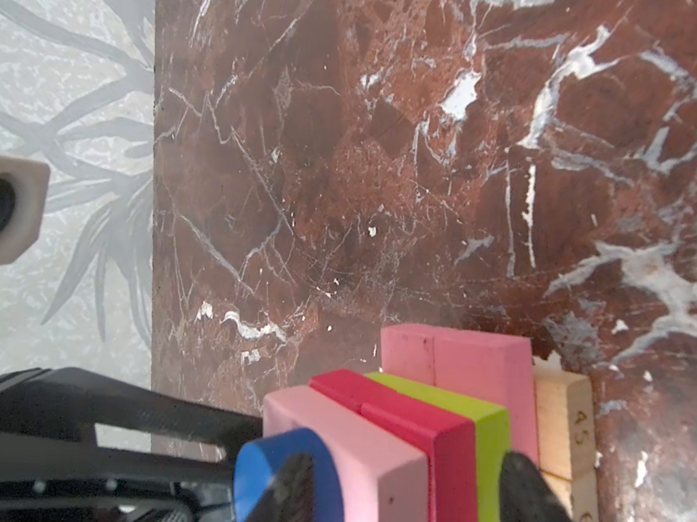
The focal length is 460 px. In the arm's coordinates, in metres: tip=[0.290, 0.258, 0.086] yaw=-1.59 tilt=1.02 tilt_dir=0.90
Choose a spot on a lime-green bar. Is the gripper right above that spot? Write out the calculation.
Lime-green bar: at (488, 416)
Where the gripper would land: (567, 408)
Gap right in the image ~ -0.007 m
Gap up in the image ~ 0.001 m
Image right, in the arm's axes = (cos(yaw), sin(yaw)) = (cos(-1.59), sin(-1.59)) = (-0.019, -1.000)
Image up, in the arm's axes = (-sin(yaw), cos(yaw)) = (1.000, -0.019)
Move = gap right * image right + gap up * image up = -0.007 * (-0.019, -1.000) + 0.001 * (1.000, -0.019) = (0.001, 0.007) m
Goal = tip + move = (0.290, 0.258) + (0.001, 0.007) = (0.291, 0.265) m
Distance to move = sqrt(0.001**2 + 0.007**2) = 0.007 m
Lined up (within 0.02 m)? 0.007 < 0.02, so yes
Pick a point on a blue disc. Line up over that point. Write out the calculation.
Blue disc: at (264, 453)
Where the gripper would land: (567, 408)
Gap right in the image ~ -0.031 m
Gap up in the image ~ -0.003 m
Image right, in the arm's axes = (cos(yaw), sin(yaw)) = (cos(-1.59), sin(-1.59)) = (-0.019, -1.000)
Image up, in the arm's axes = (-sin(yaw), cos(yaw)) = (1.000, -0.019)
Move = gap right * image right + gap up * image up = -0.031 * (-0.019, -1.000) + (-0.003) * (1.000, -0.019) = (-0.002, 0.031) m
Goal = tip + move = (0.290, 0.258) + (-0.002, 0.031) = (0.288, 0.289) m
Distance to move = sqrt((-0.002)**2 + 0.031**2) = 0.031 m
Already lined up (within 0.02 m)? 0.031 >= 0.02, so no
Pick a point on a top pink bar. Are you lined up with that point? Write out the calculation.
Top pink bar: at (479, 365)
Where the gripper would land: (567, 408)
Gap right in the image ~ -0.019 m
Gap up in the image ~ 0.010 m
Image right, in the arm's axes = (cos(yaw), sin(yaw)) = (cos(-1.59), sin(-1.59)) = (-0.019, -1.000)
Image up, in the arm's axes = (-sin(yaw), cos(yaw)) = (1.000, -0.019)
Move = gap right * image right + gap up * image up = -0.019 * (-0.019, -1.000) + 0.010 * (1.000, -0.019) = (0.010, 0.019) m
Goal = tip + move = (0.290, 0.258) + (0.010, 0.019) = (0.300, 0.277) m
Distance to move = sqrt(0.010**2 + 0.019**2) = 0.021 m
Lined up (within 0.02 m)? 0.021 >= 0.02, so no
